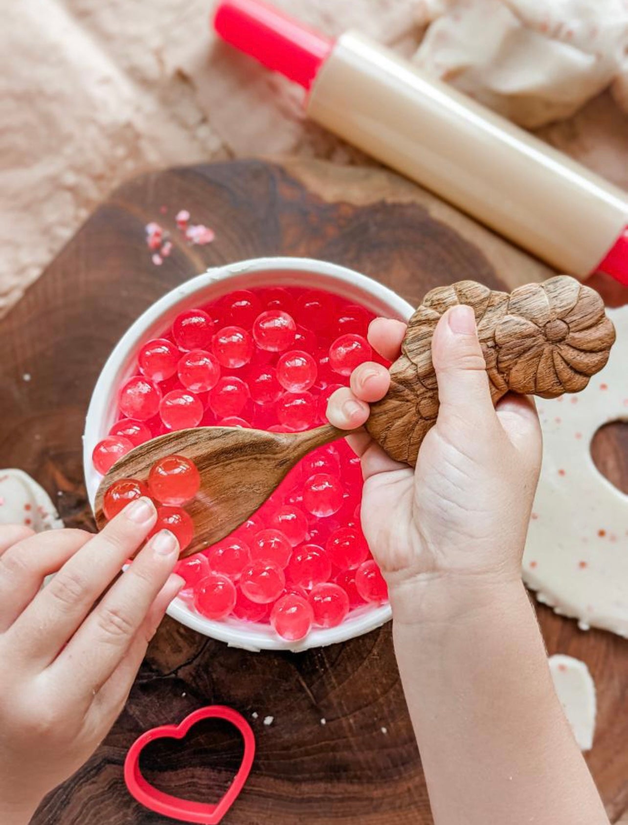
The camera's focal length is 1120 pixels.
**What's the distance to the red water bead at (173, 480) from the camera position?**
Close to 0.406 m.

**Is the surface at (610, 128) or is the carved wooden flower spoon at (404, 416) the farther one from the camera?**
The surface at (610, 128), it's more distant.

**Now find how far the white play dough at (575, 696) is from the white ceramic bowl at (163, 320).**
My estimate is 0.244 m.

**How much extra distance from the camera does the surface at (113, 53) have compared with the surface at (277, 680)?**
The surface at (113, 53) is 0.093 m farther back.

